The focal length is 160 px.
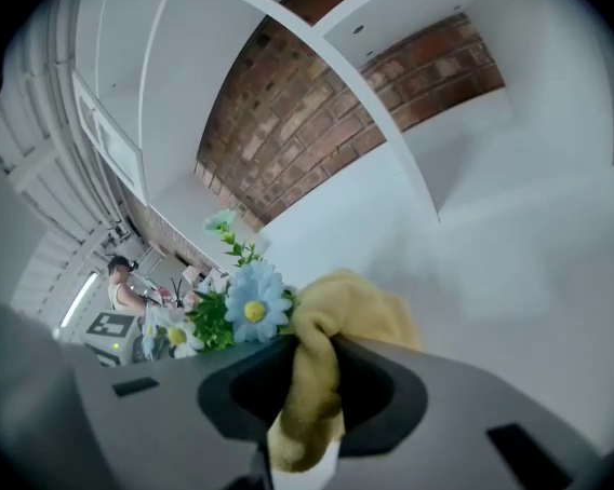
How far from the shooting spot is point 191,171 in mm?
639

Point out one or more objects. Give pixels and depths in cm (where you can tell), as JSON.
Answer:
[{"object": "yellow cloth", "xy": [335, 326], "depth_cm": 9.8}, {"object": "flowers", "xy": [253, 308]}]

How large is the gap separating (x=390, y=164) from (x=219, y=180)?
742 mm

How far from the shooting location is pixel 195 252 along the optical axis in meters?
1.678

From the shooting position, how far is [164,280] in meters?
1.881

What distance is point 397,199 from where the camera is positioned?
28.4 cm

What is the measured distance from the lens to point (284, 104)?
399mm

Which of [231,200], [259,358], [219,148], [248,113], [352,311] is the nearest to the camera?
[259,358]

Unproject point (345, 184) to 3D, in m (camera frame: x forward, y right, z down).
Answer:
(0.443, 0.107, -0.173)

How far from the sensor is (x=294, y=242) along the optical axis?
549 millimetres

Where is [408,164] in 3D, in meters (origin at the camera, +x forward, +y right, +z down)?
(0.151, 0.108, -0.088)

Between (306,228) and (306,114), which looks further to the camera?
(306,228)

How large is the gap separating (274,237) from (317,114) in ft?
1.739

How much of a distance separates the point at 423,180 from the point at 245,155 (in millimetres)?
624

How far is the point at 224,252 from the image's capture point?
0.666 meters

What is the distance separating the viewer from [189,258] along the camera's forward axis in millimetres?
1995

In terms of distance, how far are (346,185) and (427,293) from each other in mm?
372

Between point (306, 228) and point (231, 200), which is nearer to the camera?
point (306, 228)
